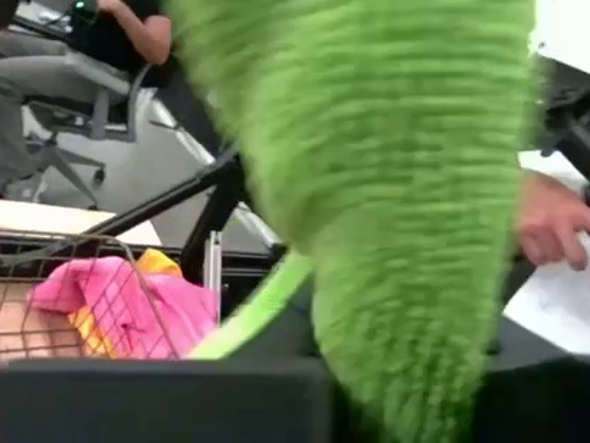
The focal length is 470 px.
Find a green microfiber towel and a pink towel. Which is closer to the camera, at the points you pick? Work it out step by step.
Green microfiber towel: at (354, 25), depth ~ 5.7 cm
Pink towel: at (153, 311), depth ~ 60.7 cm
Comparison: 5.7 < 60.7
Answer: green microfiber towel
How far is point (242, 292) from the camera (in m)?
0.884
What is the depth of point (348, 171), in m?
0.061
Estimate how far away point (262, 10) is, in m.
0.063
